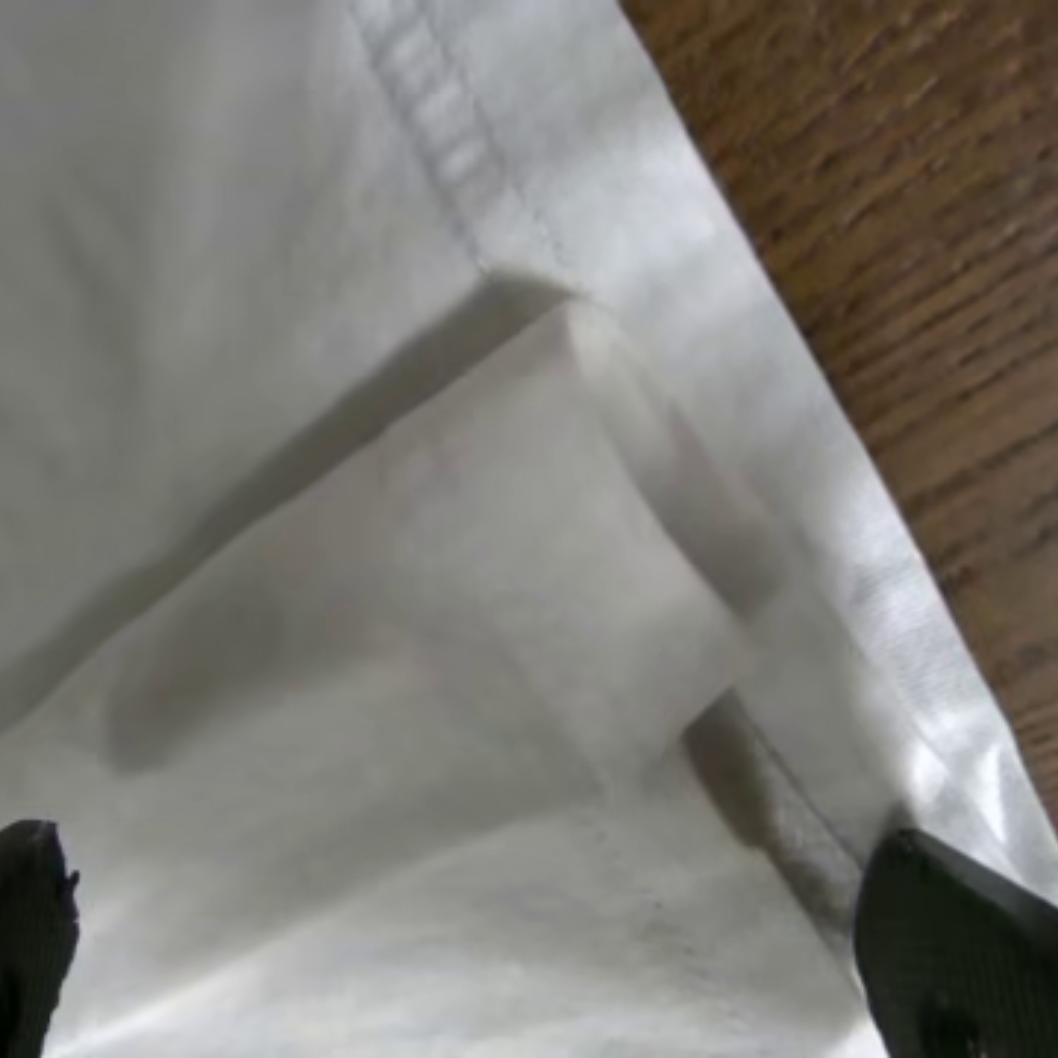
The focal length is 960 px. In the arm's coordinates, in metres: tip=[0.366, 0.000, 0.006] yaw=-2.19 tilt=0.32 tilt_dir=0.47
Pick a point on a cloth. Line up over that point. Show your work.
Cloth: pixel (19, 277)
Going straight down, the gripper lands at: (497, 803)
Error right in the image ≈ -0.058 m
Error up in the image ≈ 0.057 m
Image right, in the arm's axes = (cos(yaw), sin(yaw)) = (cos(-2.19), sin(-2.19)) = (-0.580, -0.814)
Image up, in the arm's axes = (-sin(yaw), cos(yaw)) = (0.814, -0.580)
Move = error right · image right + error up · image up = -0.058 · (-0.580, -0.814) + 0.057 · (0.814, -0.580) = (0.080, 0.014) m
Target = tip + move = (0.366, 0.000) + (0.080, 0.014) = (0.446, 0.014) m
Length of the move = √(0.080² + 0.014²) = 0.081 m
Lined up already (within 0.02 m)? 0.081 ≥ 0.02, so no
